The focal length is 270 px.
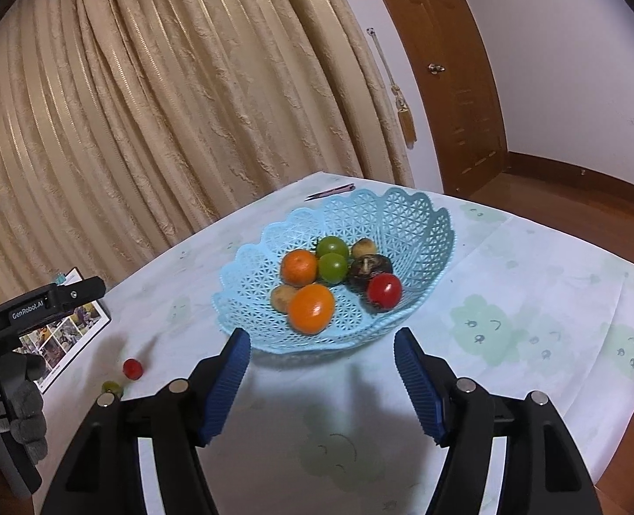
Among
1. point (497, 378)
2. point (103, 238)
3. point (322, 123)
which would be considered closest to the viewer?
point (497, 378)

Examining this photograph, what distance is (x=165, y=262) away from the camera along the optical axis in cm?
54.7

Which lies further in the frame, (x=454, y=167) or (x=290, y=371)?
(x=454, y=167)

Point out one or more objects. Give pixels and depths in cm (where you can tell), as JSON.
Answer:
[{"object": "loose green tomato", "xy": [112, 388]}, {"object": "loose red tomato", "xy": [131, 368], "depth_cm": 24.6}, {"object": "light blue lattice basket", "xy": [415, 214], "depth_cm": 24.7}]

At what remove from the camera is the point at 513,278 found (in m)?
0.182

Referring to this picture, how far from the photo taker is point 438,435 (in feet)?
0.193

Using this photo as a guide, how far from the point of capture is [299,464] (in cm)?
13.0

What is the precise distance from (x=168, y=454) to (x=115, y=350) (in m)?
0.421

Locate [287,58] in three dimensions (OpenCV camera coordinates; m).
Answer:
(-0.115, -0.780, 0.836)

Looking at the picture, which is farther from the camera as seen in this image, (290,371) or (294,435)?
(290,371)

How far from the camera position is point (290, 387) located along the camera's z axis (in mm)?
185

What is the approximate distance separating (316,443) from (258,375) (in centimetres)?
8.3

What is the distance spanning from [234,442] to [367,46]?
128.1cm

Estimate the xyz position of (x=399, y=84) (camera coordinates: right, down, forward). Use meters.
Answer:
(0.438, -0.931, 1.177)

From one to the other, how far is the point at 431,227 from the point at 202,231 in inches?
20.12

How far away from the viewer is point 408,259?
0.241 metres

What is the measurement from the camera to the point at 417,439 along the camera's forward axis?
120mm

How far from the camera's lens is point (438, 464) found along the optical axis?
10.2cm
